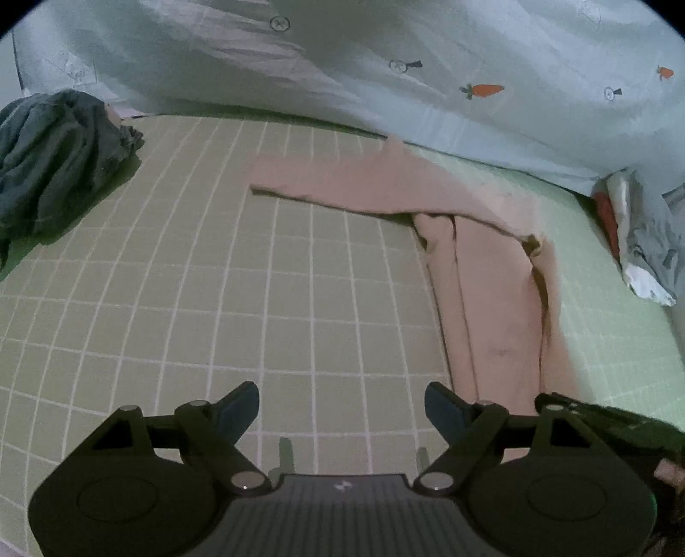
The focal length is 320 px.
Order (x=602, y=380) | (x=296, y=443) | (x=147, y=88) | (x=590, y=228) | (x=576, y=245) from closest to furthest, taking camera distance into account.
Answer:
(x=296, y=443) → (x=602, y=380) → (x=147, y=88) → (x=576, y=245) → (x=590, y=228)

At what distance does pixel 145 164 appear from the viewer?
0.33 metres

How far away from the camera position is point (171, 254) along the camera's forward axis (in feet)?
0.87

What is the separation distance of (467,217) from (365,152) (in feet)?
0.66

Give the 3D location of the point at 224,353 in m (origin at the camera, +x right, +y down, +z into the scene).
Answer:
(-0.089, 0.030, 0.228)

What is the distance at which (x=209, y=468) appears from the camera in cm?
6.3

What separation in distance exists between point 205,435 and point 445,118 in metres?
0.56

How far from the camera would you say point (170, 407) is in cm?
19.5

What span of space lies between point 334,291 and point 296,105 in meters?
0.35

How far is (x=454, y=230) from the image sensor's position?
1.120 feet

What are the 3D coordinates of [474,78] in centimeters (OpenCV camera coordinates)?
(20.5, -36.6, 37.0)

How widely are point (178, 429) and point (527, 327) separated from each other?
1.118 ft

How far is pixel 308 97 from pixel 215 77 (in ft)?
0.50

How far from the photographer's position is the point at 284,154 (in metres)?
0.39

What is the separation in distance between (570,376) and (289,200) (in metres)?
0.38

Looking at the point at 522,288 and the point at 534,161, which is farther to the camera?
the point at 534,161

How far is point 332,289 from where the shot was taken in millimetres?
285

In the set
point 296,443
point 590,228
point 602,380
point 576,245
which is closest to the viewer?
point 296,443

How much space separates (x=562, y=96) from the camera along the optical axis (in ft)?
1.17

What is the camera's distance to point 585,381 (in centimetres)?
30.5

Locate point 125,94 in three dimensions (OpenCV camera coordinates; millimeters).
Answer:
(-379, -381, 362)

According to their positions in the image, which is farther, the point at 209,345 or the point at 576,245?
the point at 576,245

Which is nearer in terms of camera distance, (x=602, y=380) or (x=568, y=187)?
(x=602, y=380)
